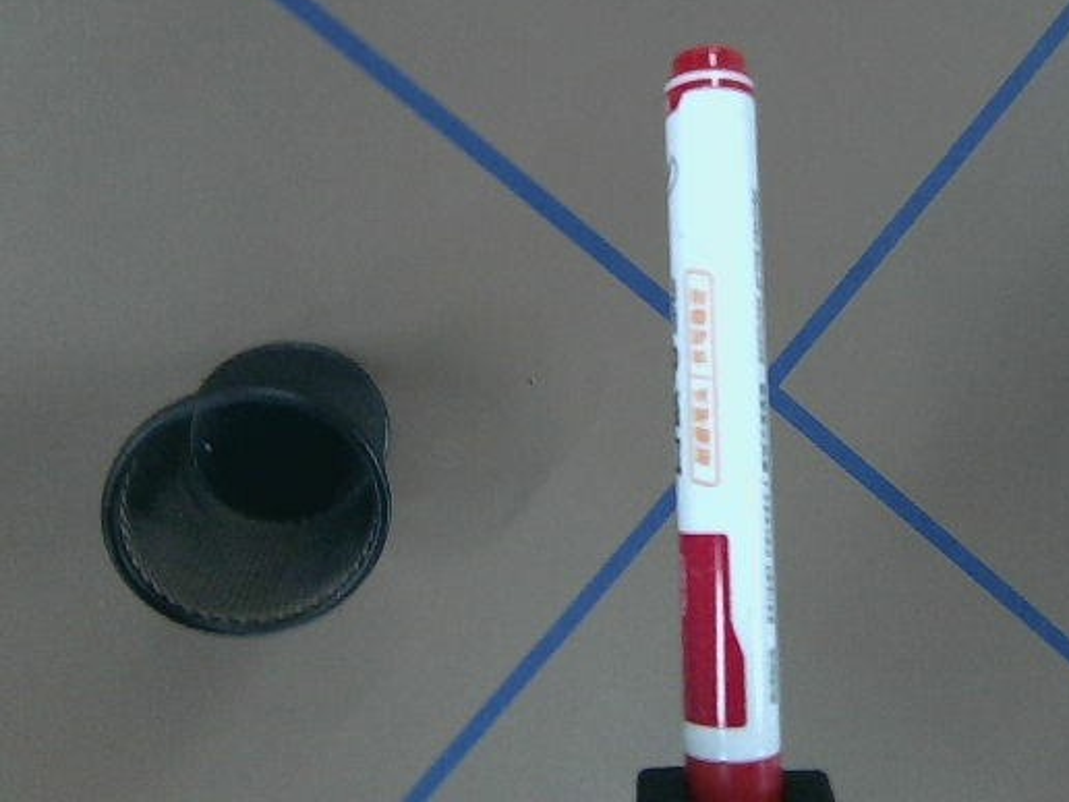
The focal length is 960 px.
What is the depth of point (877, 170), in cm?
46.0
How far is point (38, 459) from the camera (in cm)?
39.5
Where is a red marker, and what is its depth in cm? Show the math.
Position in the image: (719, 409)
Endpoints: (678, 426), (769, 422)
Size in the image = √((769 − 678)² + (426 − 422)²) = 91 px
Actual size ≈ 1.4 cm
Distance from the camera = focal length × actual size / size in the image = 960 × 1.4 / 91 = 14.8 cm
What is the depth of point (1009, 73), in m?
0.469
